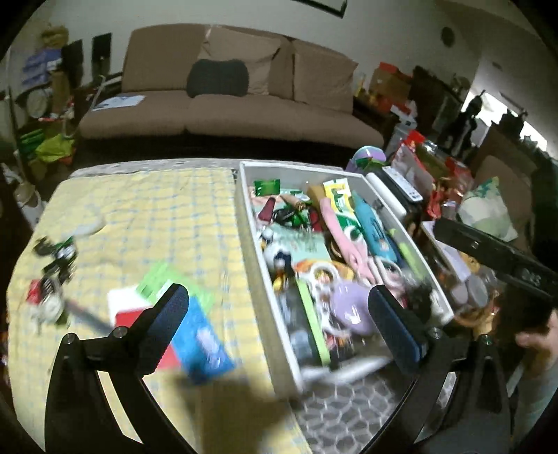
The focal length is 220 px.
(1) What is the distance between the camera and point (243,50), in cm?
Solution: 104 centimeters
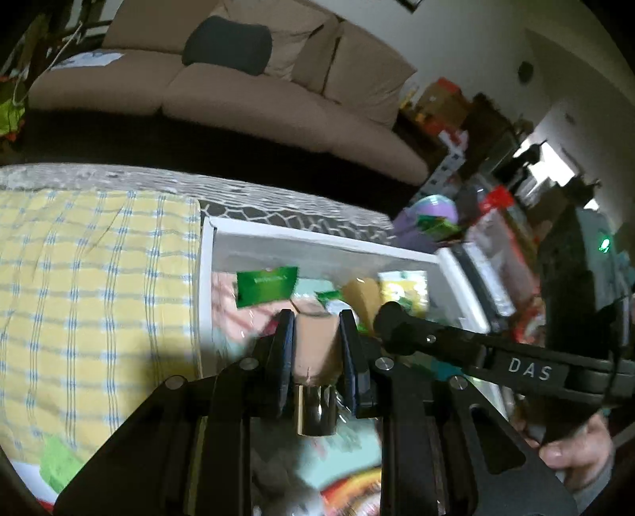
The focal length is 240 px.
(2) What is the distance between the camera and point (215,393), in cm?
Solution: 6 centimeters
